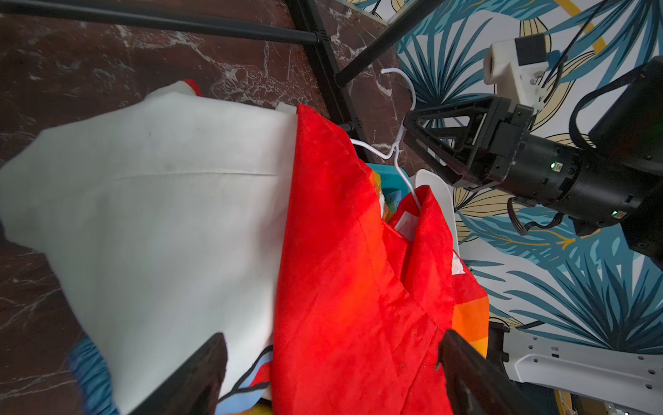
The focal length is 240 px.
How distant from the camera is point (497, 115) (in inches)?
8.17

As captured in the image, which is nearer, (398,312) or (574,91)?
(398,312)

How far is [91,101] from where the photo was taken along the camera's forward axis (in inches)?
9.38

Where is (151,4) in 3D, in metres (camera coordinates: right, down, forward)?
(-0.218, -0.230, 0.291)

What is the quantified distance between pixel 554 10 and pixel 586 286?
0.58m

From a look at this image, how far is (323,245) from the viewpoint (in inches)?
5.99

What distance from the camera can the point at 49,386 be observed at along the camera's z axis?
0.19m

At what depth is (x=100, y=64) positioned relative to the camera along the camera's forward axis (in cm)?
24.8

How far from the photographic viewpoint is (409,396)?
17.5 cm

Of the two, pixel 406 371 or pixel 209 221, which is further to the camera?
pixel 406 371

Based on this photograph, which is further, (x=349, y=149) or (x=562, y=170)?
(x=562, y=170)

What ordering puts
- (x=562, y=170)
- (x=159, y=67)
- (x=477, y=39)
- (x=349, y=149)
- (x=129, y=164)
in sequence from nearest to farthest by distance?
(x=129, y=164)
(x=349, y=149)
(x=562, y=170)
(x=159, y=67)
(x=477, y=39)

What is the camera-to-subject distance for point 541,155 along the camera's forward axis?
216 millimetres

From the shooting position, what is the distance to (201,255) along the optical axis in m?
0.14

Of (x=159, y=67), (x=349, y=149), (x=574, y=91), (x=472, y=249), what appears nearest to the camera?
(x=349, y=149)

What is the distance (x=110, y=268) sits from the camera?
0.418 feet

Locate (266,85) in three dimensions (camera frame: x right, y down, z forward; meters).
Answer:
(-0.102, -0.180, 0.379)

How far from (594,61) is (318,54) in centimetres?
56.1

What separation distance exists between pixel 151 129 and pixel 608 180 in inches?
13.82

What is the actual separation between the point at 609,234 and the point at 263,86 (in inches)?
29.89

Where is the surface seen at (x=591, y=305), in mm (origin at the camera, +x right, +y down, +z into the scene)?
(615, 217, 563)

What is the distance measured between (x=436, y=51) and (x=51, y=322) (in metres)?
0.89

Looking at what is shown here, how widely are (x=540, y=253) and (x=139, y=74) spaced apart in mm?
861
